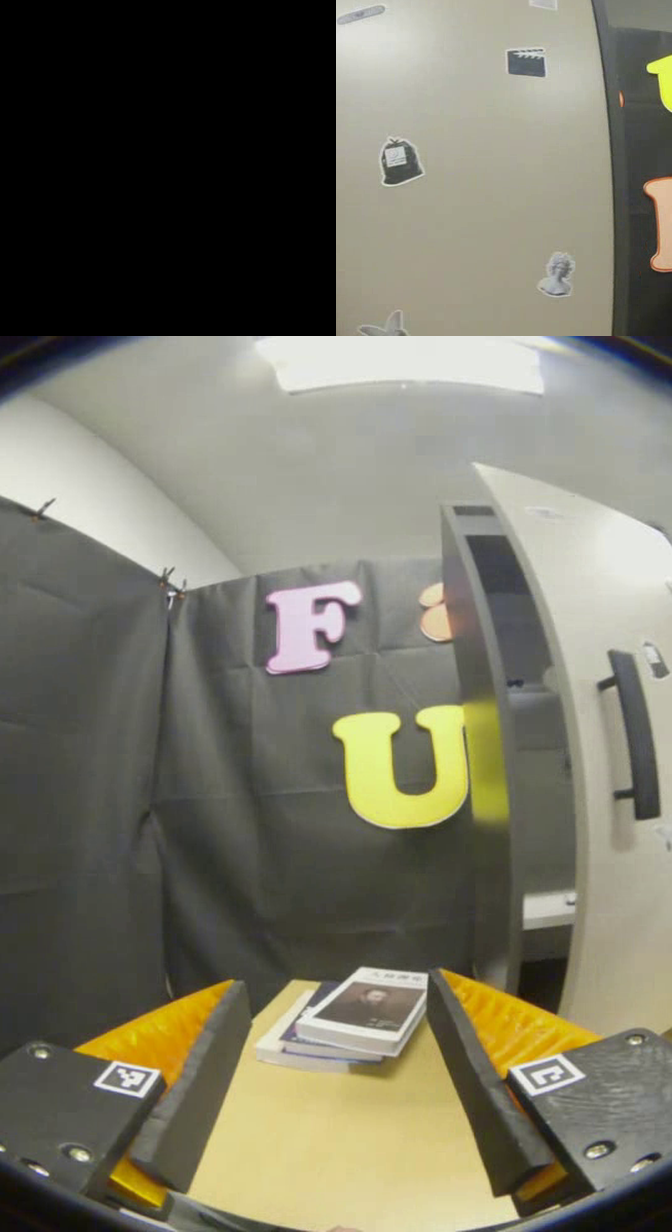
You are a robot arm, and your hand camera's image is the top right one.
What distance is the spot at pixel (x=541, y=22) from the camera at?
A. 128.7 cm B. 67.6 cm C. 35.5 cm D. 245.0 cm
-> C
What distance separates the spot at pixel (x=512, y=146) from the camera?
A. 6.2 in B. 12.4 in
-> B
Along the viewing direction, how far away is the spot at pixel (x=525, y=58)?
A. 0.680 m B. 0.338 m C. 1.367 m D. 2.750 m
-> B
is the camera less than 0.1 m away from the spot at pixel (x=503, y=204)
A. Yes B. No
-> B
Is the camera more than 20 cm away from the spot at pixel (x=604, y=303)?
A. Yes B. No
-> A
